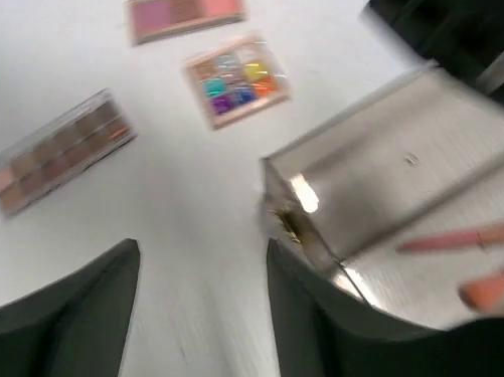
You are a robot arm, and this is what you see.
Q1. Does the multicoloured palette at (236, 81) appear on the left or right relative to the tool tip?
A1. right

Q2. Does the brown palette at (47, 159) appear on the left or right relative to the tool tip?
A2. left

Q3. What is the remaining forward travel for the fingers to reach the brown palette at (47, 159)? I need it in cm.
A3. 15.8

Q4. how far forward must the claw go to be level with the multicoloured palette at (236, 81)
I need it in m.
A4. 0.215

